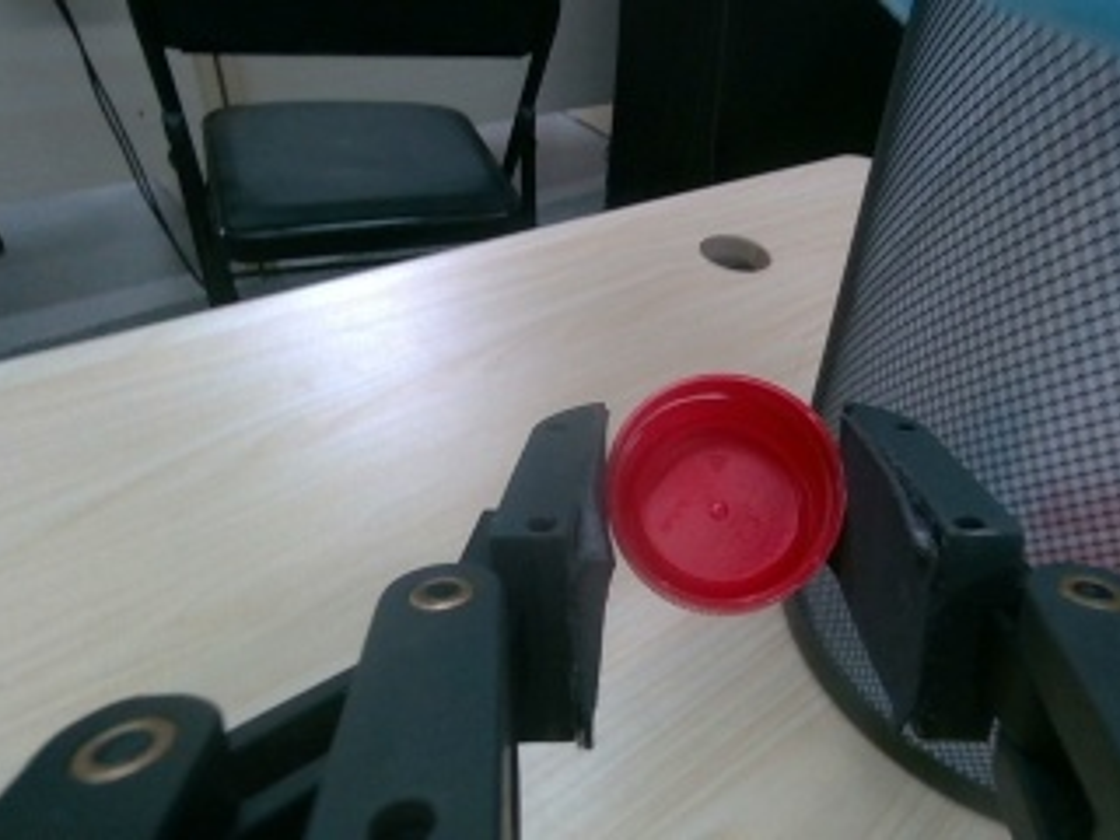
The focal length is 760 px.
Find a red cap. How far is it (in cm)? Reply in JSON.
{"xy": [722, 491], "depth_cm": 9.6}
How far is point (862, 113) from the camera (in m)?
1.56
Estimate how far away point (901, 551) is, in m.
0.08
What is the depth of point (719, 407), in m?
0.10
